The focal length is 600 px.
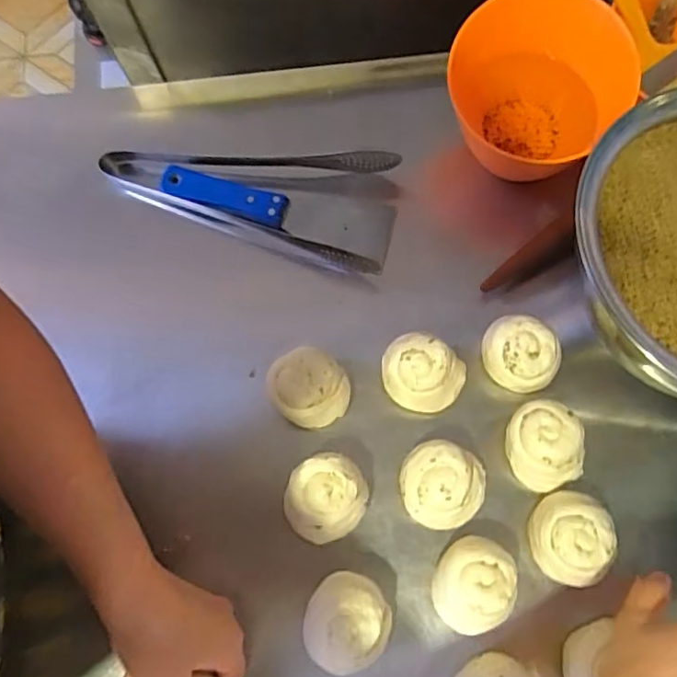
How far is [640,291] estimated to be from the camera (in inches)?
16.58

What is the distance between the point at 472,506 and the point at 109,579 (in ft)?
0.830

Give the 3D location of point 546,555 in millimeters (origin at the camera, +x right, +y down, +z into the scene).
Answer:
(157, 161, 435)

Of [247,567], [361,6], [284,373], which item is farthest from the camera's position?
[247,567]

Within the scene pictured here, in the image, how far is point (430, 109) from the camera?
2.605 feet

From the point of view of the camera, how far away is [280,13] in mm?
619

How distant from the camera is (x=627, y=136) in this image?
0.448 meters

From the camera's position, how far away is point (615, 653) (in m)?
0.332

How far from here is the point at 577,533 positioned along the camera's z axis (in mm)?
428

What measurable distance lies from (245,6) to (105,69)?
248 millimetres

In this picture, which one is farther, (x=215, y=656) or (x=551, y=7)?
(x=551, y=7)

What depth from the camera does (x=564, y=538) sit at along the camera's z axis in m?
0.427

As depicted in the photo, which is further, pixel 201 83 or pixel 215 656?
pixel 201 83

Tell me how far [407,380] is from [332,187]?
0.797ft

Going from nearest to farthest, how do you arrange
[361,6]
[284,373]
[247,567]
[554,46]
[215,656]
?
[215,656]
[284,373]
[554,46]
[361,6]
[247,567]

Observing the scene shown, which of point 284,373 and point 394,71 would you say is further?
point 394,71

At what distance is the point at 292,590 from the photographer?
0.649m

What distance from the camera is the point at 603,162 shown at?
428 millimetres

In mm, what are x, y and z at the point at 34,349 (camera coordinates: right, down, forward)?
(-178, 5, 377)

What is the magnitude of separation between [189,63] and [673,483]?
65.4 centimetres

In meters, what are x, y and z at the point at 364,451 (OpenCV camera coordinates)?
(0.026, 0.096, 0.514)

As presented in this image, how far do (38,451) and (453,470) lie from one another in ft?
0.897

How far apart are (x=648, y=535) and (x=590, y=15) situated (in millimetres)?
449
